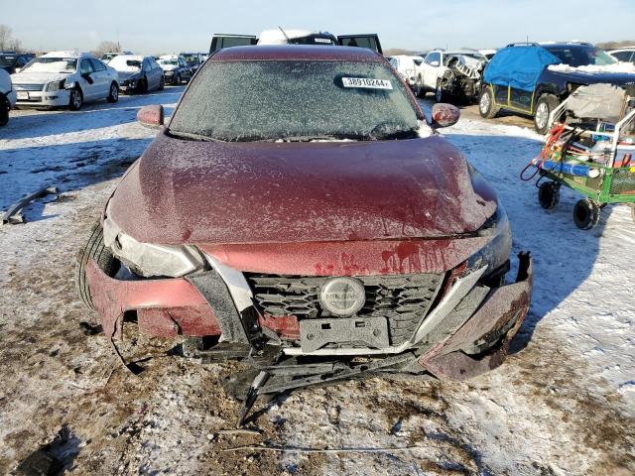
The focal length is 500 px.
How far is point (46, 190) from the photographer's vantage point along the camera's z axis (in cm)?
593

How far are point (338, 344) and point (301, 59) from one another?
227 centimetres

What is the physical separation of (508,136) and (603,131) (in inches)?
179

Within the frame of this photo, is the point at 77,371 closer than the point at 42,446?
No

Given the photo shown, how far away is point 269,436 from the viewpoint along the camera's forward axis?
221 cm

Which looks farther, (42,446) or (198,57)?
(198,57)

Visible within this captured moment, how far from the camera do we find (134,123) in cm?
1164

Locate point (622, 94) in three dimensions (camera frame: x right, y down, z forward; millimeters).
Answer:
(3120, -1466, 5113)

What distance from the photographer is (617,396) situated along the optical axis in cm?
251

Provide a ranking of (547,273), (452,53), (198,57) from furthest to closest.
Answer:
(198,57), (452,53), (547,273)

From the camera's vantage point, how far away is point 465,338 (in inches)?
86.0

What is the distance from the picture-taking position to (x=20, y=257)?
4.11 metres

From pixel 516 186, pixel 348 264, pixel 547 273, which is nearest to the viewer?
pixel 348 264

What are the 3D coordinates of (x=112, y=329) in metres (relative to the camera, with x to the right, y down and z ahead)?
(-0.93, 0.42, 2.28)

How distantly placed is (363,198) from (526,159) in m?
6.65

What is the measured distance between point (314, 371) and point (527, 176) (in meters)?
5.92

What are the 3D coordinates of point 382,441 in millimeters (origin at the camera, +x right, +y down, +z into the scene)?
(286, 898, 2203)

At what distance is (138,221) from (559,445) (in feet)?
6.97

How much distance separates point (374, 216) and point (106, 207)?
1.48 metres

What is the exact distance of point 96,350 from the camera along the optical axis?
2.87m

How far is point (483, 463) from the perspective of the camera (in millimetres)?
2104

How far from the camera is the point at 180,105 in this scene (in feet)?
11.3

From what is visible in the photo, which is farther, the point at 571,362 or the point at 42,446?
the point at 571,362
